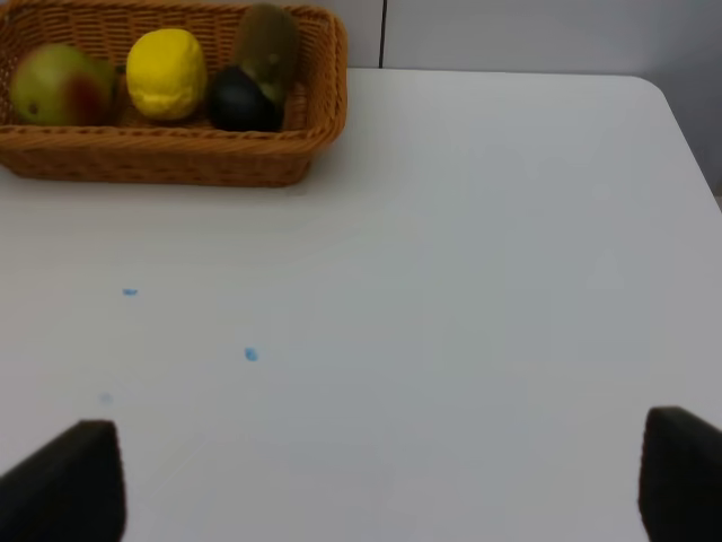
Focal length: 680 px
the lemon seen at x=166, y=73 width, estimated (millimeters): 62
